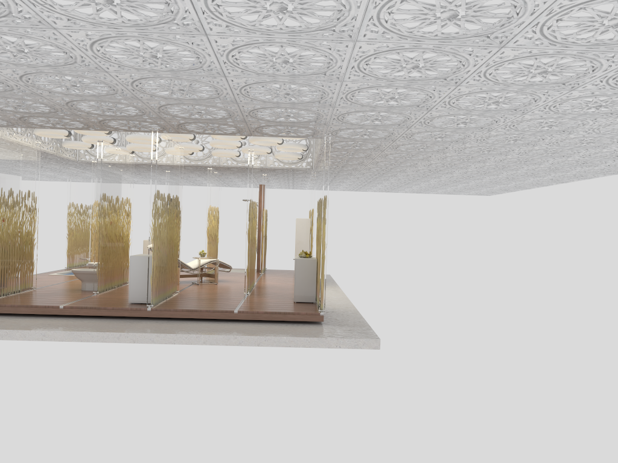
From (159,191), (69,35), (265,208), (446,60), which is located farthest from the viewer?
(265,208)

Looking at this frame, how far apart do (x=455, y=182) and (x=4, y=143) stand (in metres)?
12.3

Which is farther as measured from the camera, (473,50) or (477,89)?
(477,89)

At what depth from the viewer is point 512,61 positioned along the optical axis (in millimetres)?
4855

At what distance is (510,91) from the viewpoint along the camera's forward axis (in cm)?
585

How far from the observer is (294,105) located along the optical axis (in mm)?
6872

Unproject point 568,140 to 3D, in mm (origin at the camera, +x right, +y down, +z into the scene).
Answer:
(4204, -1483, 8680)

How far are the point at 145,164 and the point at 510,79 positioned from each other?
10905 millimetres

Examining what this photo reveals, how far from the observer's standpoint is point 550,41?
14.2ft

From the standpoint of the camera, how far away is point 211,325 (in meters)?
7.45

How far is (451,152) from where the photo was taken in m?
10.4

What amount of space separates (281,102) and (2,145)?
4.63 metres

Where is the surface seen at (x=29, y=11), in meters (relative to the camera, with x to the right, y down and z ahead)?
(-2.11, -1.66, 4.03)

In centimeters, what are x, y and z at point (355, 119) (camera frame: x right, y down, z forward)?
(66, -159, 761)

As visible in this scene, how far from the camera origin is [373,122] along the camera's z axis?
7770 mm

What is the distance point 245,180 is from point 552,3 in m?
14.9

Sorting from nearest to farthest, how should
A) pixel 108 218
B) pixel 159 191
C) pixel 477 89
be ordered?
pixel 477 89 < pixel 159 191 < pixel 108 218

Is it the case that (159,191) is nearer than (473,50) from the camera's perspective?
No

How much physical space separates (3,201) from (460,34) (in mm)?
7268

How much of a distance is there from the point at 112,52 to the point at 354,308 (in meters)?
6.05

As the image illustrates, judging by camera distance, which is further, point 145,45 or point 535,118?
point 535,118

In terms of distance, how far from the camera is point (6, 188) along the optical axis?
330 inches

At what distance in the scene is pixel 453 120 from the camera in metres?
7.48
